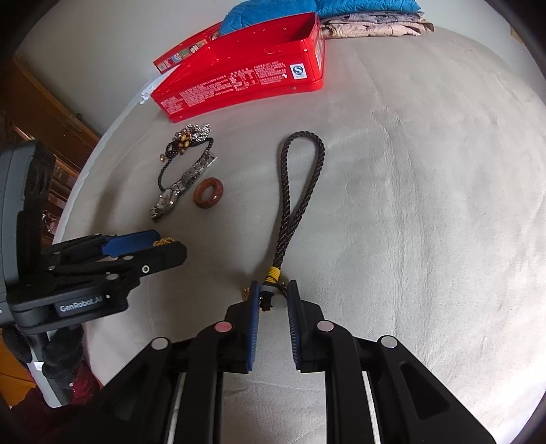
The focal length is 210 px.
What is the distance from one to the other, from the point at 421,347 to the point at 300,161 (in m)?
0.161

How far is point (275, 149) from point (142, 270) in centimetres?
14.5

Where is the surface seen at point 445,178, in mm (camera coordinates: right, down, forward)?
(131, -42, 115)

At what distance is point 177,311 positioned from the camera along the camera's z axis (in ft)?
0.485

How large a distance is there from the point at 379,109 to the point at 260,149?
12.6cm

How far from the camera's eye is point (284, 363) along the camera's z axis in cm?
11.0

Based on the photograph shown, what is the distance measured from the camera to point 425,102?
0.145 metres

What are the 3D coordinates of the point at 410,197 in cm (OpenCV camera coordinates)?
(9.5, -2.5, 12.2)

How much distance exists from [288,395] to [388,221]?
0.418 ft

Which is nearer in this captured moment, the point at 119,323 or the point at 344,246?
the point at 344,246

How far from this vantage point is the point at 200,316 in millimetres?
140

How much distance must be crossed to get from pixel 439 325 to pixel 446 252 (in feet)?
0.152

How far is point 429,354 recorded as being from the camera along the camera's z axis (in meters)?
0.082

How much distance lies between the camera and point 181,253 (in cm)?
14.4

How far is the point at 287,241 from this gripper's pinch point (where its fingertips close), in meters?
0.033

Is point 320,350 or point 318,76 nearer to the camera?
point 320,350

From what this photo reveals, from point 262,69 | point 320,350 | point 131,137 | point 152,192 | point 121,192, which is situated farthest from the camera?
point 131,137

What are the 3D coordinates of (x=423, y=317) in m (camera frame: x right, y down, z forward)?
(0.089, 0.050, 0.093)

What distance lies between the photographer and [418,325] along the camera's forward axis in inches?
3.62

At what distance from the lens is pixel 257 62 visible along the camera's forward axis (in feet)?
0.574

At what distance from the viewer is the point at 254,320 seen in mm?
83

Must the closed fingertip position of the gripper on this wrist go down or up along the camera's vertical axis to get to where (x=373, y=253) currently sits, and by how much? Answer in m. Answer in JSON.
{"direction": "up", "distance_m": 0.023}

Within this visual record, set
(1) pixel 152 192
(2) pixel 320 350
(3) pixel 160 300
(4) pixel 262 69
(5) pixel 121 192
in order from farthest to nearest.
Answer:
(5) pixel 121 192, (1) pixel 152 192, (4) pixel 262 69, (3) pixel 160 300, (2) pixel 320 350

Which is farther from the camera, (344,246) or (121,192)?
(121,192)

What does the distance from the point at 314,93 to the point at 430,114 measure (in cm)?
13.1

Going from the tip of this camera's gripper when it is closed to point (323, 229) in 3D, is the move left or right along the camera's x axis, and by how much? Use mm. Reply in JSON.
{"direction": "right", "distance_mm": 32}

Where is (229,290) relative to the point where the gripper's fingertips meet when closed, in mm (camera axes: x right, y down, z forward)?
(-32, 4, 12)
